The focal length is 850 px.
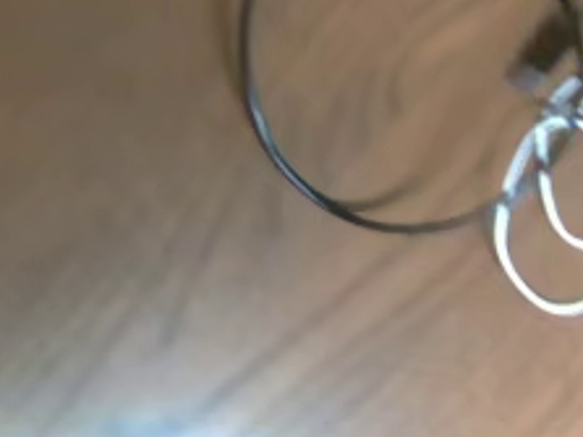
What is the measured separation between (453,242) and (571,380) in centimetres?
10.9

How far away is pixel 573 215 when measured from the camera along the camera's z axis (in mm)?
488

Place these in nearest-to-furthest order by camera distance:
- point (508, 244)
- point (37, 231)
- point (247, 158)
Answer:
point (37, 231) < point (247, 158) < point (508, 244)

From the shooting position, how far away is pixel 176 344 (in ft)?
1.329

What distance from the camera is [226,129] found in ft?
1.333

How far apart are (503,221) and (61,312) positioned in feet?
0.774

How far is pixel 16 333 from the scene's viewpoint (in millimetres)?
375

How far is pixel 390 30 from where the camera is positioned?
1.429 ft

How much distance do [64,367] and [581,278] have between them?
285mm

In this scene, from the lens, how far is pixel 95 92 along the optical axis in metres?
0.380

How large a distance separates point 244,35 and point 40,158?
112 millimetres

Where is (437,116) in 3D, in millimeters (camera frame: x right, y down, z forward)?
(72, -52, 450)

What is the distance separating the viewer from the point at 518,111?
0.468 meters

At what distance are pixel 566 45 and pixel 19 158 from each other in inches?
11.50

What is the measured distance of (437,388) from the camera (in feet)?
1.521

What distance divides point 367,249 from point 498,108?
102 mm

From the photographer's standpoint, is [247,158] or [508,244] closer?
[247,158]

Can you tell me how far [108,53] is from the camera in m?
0.381

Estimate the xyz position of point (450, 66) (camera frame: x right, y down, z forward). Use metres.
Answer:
(0.079, -0.077, 0.450)

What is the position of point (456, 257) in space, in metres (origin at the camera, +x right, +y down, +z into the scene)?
(0.083, 0.020, 0.461)

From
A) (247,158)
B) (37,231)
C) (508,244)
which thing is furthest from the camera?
(508,244)
